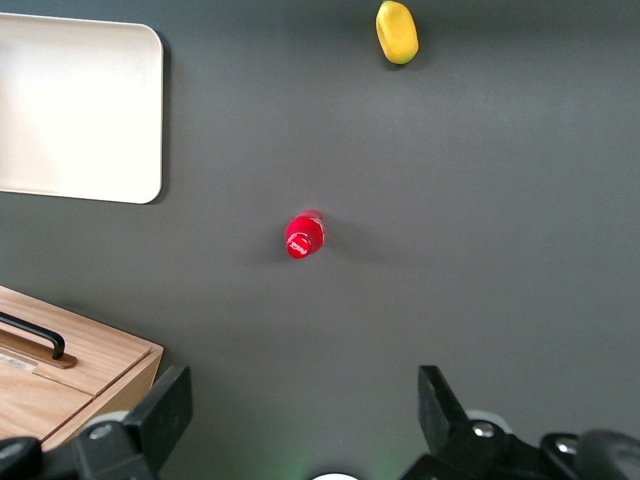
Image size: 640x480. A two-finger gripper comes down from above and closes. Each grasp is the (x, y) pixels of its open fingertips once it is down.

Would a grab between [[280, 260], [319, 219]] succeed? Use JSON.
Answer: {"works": true}

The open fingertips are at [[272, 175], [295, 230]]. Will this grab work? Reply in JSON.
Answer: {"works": false, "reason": "finger_hits_object"}

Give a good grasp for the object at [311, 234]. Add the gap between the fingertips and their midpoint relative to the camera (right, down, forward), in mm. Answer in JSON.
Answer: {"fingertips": [[285, 228], [322, 248]], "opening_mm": 51, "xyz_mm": [-25, -2, 467]}

